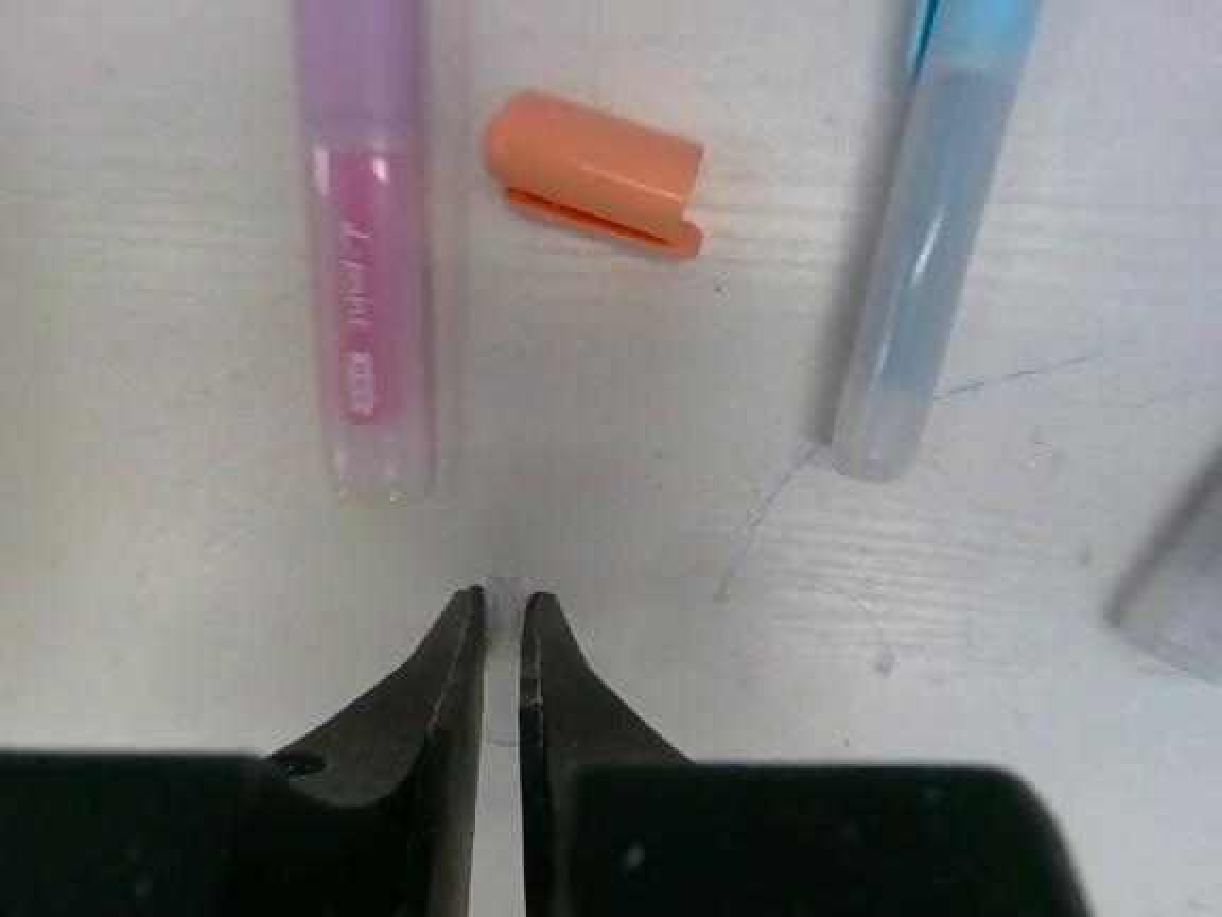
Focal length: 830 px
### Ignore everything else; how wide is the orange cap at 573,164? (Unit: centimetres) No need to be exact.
I'd say 2 centimetres.

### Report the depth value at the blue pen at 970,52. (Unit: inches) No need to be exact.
Around 6 inches.

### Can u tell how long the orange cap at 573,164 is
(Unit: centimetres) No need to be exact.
About 4 centimetres, I think.

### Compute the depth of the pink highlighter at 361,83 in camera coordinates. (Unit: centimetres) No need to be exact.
That's 16 centimetres.

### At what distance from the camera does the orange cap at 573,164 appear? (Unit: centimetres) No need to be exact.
Around 15 centimetres.

